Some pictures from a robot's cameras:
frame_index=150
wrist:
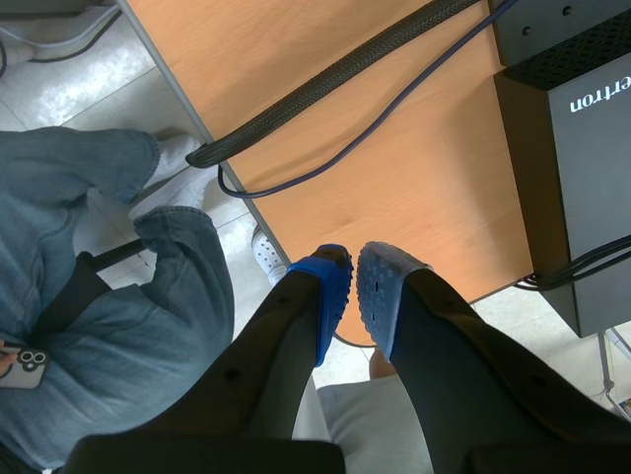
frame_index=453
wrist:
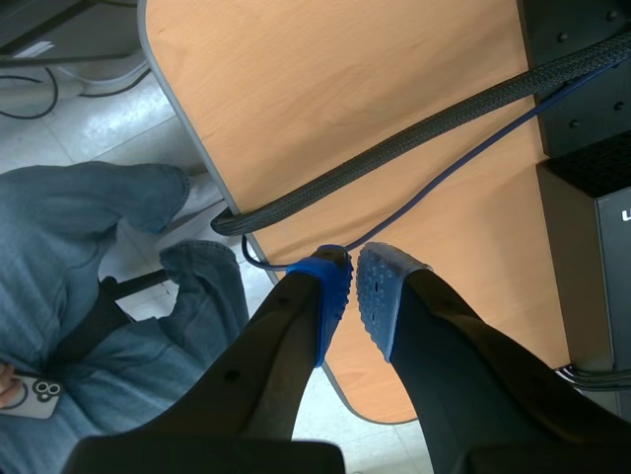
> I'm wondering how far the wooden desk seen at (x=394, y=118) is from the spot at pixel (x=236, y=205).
About 14.2 centimetres apart.
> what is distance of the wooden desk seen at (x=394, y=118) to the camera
About 28.8 centimetres.
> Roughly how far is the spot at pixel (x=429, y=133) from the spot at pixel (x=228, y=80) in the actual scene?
About 14.8 centimetres.
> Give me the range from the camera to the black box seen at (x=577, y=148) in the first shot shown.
Somewhere near 26.9 centimetres.
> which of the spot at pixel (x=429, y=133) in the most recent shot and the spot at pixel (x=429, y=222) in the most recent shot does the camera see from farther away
the spot at pixel (x=429, y=222) in the most recent shot
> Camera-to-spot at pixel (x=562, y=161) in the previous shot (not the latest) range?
Somewhere near 27.4 centimetres.
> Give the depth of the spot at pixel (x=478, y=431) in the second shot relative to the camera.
The depth is 6.9 centimetres.
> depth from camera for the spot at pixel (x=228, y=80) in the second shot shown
Roughly 27.7 centimetres.
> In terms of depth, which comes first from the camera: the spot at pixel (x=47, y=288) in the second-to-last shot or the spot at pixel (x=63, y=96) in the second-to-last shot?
Closer: the spot at pixel (x=47, y=288) in the second-to-last shot
